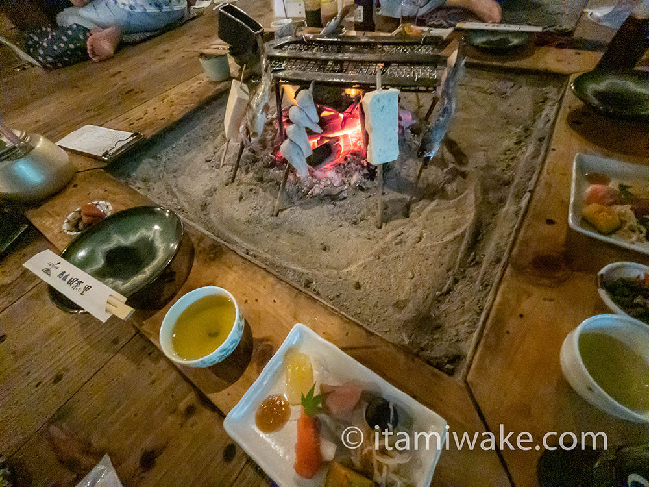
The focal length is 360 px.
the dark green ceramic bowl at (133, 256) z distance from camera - 45 centimeters
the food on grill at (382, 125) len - 10 centimeters
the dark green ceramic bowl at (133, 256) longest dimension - 19 centimeters
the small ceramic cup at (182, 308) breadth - 8 centimeters
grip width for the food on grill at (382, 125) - 4 centimeters
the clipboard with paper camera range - 66 centimeters
